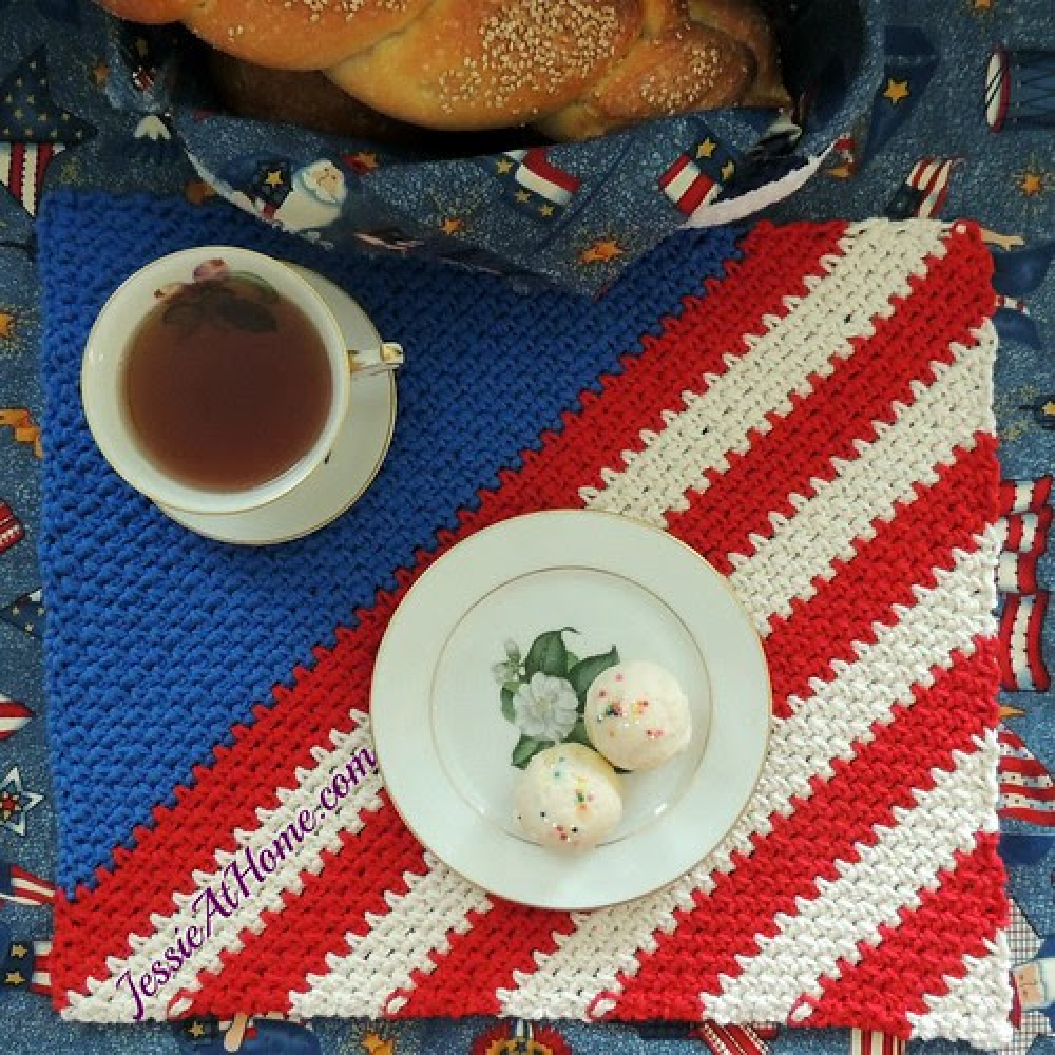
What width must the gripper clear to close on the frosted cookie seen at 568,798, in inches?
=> ~1.6 inches.
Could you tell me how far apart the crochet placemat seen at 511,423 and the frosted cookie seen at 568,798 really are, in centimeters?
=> ~15.3 centimeters.
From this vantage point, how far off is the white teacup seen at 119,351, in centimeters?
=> ~73.9 centimeters.
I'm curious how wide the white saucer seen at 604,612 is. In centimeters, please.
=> ~15.7 centimeters.
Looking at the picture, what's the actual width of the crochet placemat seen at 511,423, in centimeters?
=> ~38.2 centimeters.
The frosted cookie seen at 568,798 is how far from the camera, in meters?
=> ~0.760 meters.
